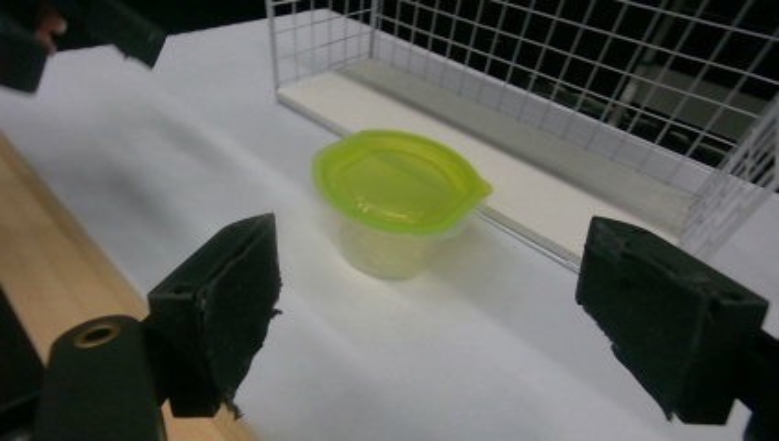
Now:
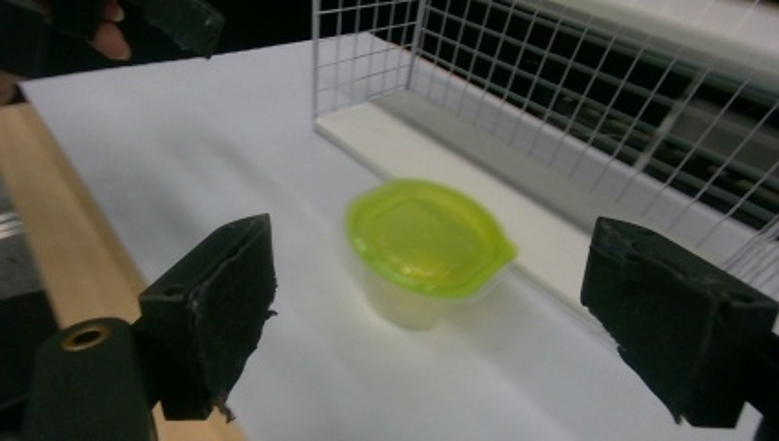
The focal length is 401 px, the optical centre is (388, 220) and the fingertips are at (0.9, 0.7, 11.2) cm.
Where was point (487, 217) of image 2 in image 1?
[459, 161]
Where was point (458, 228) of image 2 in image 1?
[430, 173]
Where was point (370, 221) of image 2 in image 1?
[339, 171]
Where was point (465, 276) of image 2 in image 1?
[440, 214]
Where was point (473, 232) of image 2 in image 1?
[445, 175]
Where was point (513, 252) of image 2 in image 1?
[486, 190]
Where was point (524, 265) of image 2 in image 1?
[497, 209]
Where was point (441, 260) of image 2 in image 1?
[415, 201]
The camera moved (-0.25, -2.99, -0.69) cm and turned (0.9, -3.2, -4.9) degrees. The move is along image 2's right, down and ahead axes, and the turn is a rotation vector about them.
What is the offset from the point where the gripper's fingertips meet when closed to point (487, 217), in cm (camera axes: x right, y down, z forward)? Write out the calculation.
Same point in image 1: (459, 161)
Lens distortion: small
Corrected for the turn = (459, 161) rotated by (-0.9, 3.2, 4.9) degrees = (487, 174)
Parallax in y = 174 - 217 = -43 px
Pixels from centre = 174 - 220 = -46 px
Depth = (focal length * move down - pixels from centre * move ahead) / parallax = (401 * (-2.99) - (-46) * (-0.69)) / (-43) = (-1198.99 - 31.74) / (-43) = -1230.73 / (-43) = 28.6 cm
Right of the camera = (x - centre x) * depth / focal length = (487 - 388) * 28.6 / 401 = 7.1 cm
Down from the camera = (y - centre y) * depth / focal length = (217 - 220) * 28.6 / 401 = -0.2 cm
From the fingertips = (right, down, depth) - fingertips = (7.1, -0.2, 28.6) - (0.9, 0.7, 11.2) = (6.2, -0.9, 17.4) cm
Between the fingers? no
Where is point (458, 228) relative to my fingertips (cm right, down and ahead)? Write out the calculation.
Same point in image 1: (430, 173)
Lens distortion: small
Corrected for the turn = (430, 173) rotated by (-0.9, 3.2, 4.9) degrees = (456, 184)
Parallax in y = 184 - 228 = -44 px
Pixels from centre = 184 - 220 = -36 px
Depth = (focal length * move down - pixels from centre * move ahead) / parallax = (401 * (-2.99) - (-36) * (-0.69)) / (-44) = (-1198.99 - 24.84) / (-44) = -1223.83 / (-44) = 27.8 cm
Right of the camera = (x - centre x) * depth / focal length = (458 - 388) * 27.8 / 401 = 4.9 cm
Down from the camera = (y - centre y) * depth / focal length = (228 - 220) * 27.8 / 401 = 0.6 cm
From the fingertips = (right, down, depth) - fingertips = (4.9, 0.6, 27.8) - (0.9, 0.7, 11.2) = (4.0, -0.1, 16.6) cm
Between the fingers? no
